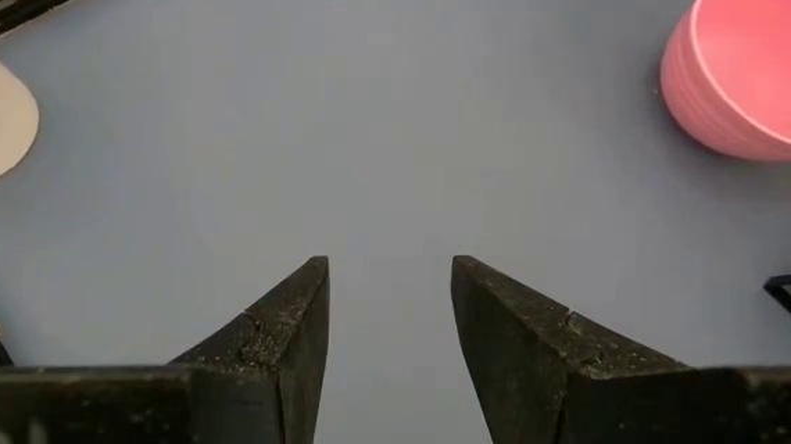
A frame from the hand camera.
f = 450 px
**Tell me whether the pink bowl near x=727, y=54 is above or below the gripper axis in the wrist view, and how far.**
Offset is 4.0 centimetres up.

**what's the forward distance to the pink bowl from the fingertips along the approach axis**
About 30.3 centimetres along the axis.

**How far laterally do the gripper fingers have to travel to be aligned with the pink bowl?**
My estimate is 31.0 centimetres to the right.

